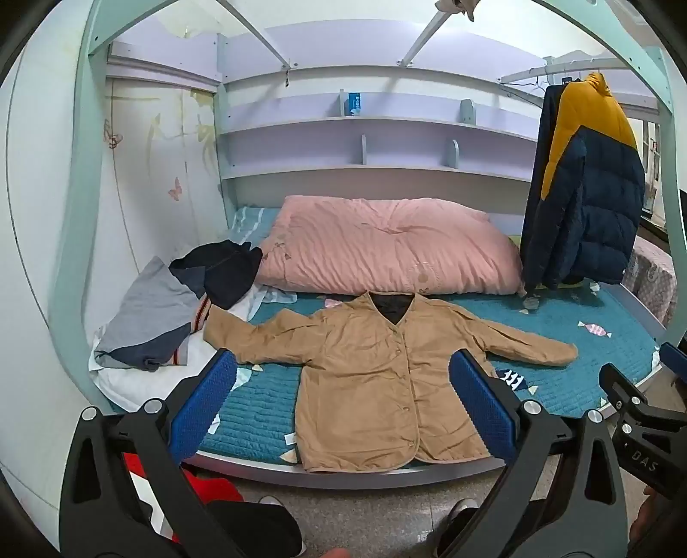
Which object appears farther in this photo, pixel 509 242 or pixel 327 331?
pixel 509 242

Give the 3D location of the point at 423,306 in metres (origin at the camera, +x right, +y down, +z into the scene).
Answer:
(0.250, 0.095, 0.809)

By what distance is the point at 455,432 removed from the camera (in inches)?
16.64

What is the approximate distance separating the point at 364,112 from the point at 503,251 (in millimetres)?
932

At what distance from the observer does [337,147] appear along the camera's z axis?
1.219 m

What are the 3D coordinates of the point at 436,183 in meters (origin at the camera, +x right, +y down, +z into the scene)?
(0.484, -0.492, 1.271)

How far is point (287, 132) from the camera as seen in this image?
117.8 cm

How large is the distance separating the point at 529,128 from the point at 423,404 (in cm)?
160.5

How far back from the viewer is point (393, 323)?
30.33 inches

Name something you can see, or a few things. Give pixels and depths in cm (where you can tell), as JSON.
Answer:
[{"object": "teal bed mat", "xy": [579, 382]}, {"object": "tan button-front jacket", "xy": [369, 369], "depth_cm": 59.5}, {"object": "pink duvet", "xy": [386, 245], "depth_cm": 85.9}]

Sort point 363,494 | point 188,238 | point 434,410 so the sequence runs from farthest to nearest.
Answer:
point 188,238
point 363,494
point 434,410

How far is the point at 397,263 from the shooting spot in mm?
831

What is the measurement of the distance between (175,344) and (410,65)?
1.528 metres

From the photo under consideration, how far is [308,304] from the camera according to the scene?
0.883 metres

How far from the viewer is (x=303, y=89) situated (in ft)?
3.573

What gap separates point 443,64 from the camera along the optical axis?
3.193ft

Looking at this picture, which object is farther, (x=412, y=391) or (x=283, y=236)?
(x=283, y=236)

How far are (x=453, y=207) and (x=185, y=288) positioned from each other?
1046mm
